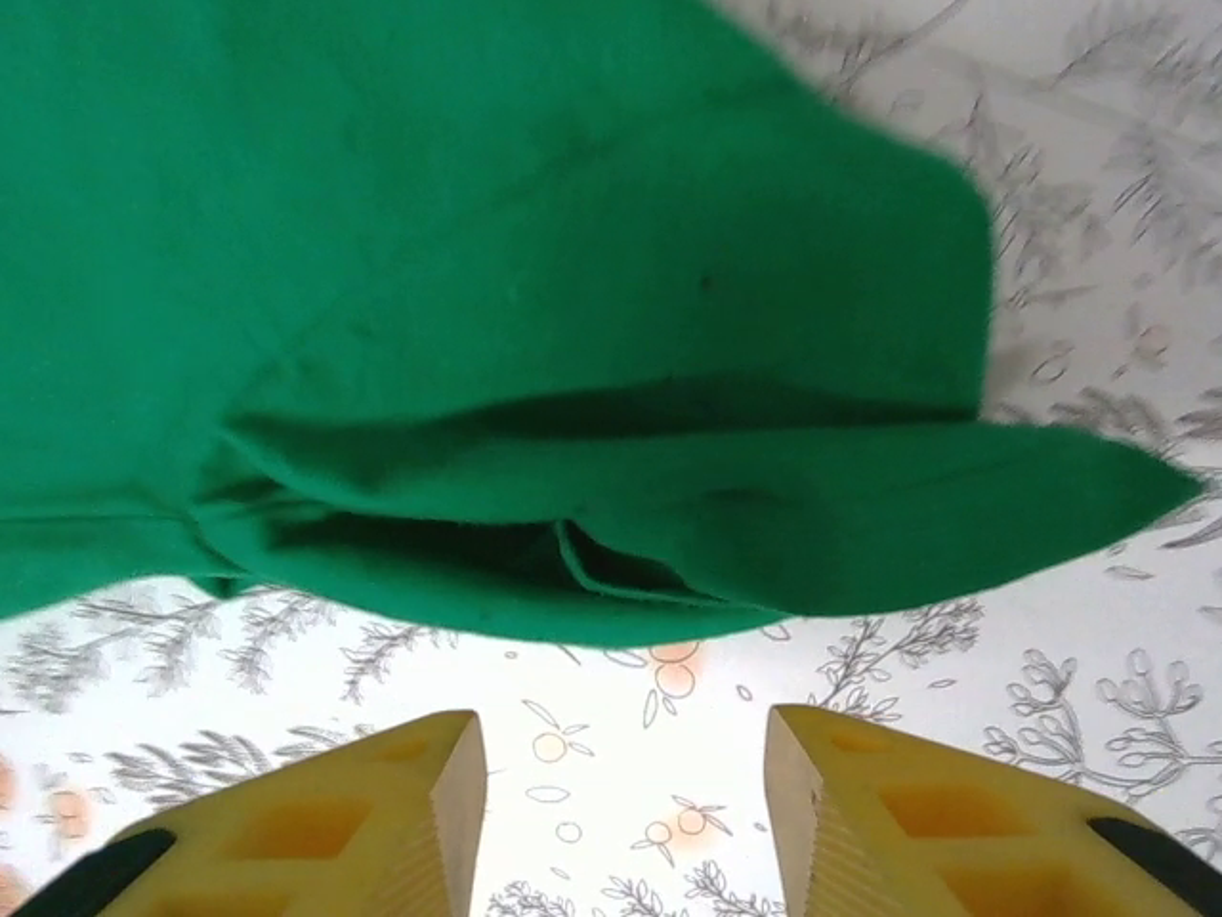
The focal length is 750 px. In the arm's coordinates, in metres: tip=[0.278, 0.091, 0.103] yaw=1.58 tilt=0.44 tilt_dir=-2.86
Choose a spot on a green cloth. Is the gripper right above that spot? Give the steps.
Green cloth: at (485, 316)
Going straight down, the gripper lands at: (659, 625)
Error right in the image ≈ -0.039 m
Error up in the image ≈ 0.067 m
Image right, in the arm's axes = (cos(yaw), sin(yaw)) = (cos(1.58), sin(1.58)) = (-0.009, 1.000)
Image up, in the arm's axes = (-sin(yaw), cos(yaw)) = (-1.000, -0.009)
Move = error right × image right + error up × image up = -0.039 × (-0.009, 1.000) + 0.067 × (-1.000, -0.009) = (-0.067, -0.040) m
Goal = tip + move = (0.278, 0.091) + (-0.067, -0.040) = (0.211, 0.051) m
Distance to move = √((-0.067)² + (-0.040)²) = 0.078 m
Lined up (within 0.02 m)? 0.078 ≥ 0.02, so no
